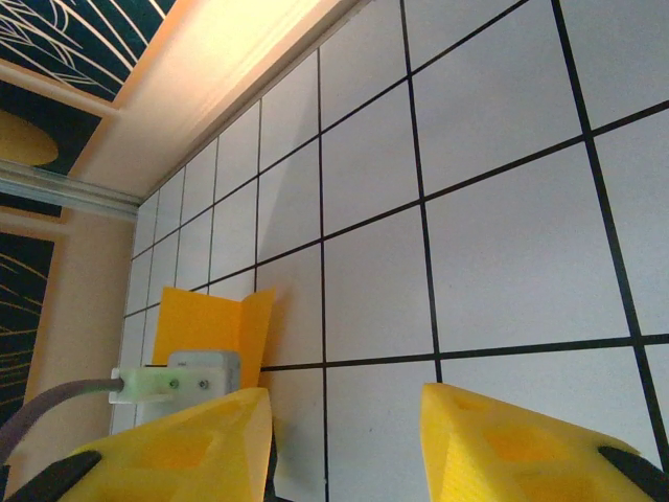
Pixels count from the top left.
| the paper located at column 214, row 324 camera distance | 37.4 centimeters |
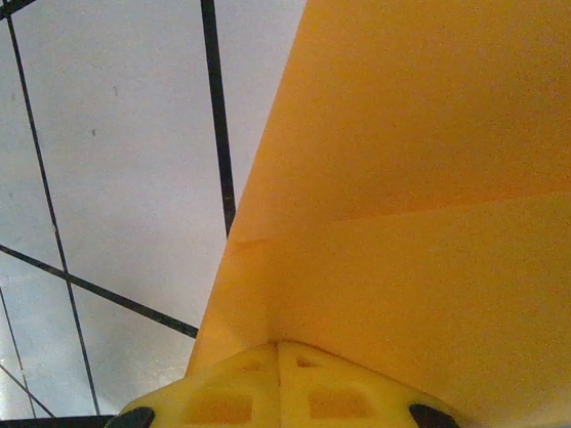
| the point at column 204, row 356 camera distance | 10.4 centimeters |
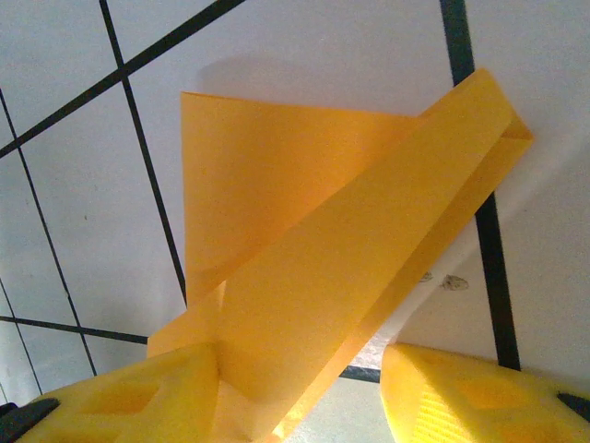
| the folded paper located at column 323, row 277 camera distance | 7.9 centimeters |
